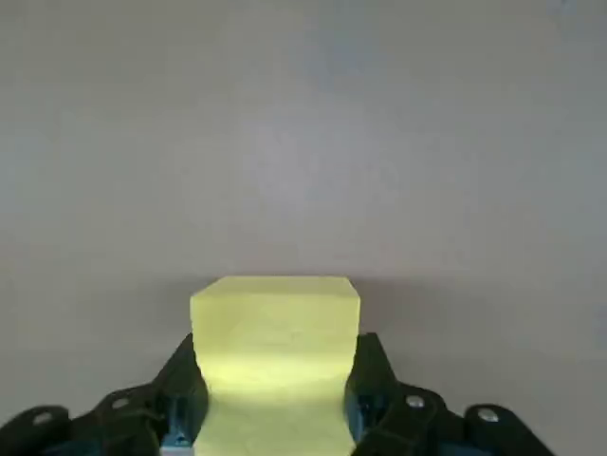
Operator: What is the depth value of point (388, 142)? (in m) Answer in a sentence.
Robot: It's roughly 0.204 m from the lens.
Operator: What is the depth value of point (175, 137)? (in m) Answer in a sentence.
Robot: It's roughly 0.204 m from the lens.
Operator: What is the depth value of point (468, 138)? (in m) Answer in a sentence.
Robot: It's roughly 0.204 m from the lens.
